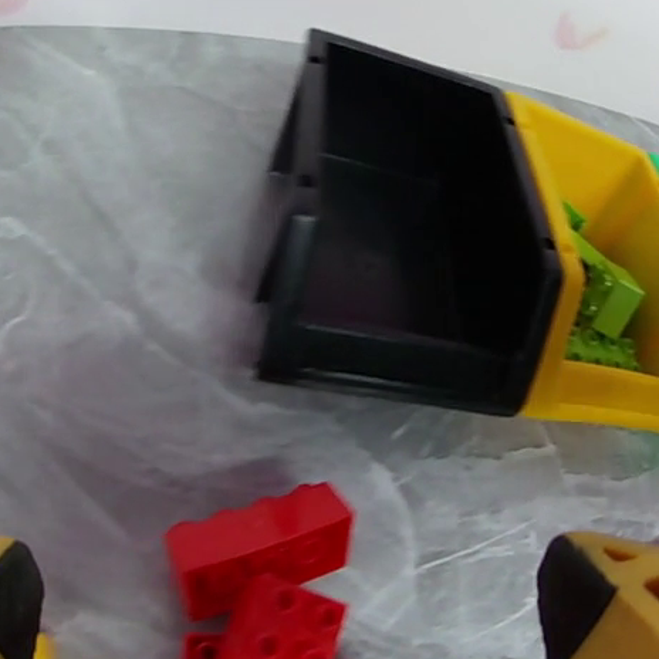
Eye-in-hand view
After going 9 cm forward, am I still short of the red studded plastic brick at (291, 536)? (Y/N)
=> N
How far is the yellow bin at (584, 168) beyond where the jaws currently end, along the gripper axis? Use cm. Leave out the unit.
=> 28.1
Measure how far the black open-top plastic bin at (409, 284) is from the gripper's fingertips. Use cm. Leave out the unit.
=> 23.4
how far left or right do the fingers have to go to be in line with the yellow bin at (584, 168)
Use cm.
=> right 18.7
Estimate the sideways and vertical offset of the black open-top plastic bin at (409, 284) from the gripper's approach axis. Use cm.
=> right 6.0 / down 6.0
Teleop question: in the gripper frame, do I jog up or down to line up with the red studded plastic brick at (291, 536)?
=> down
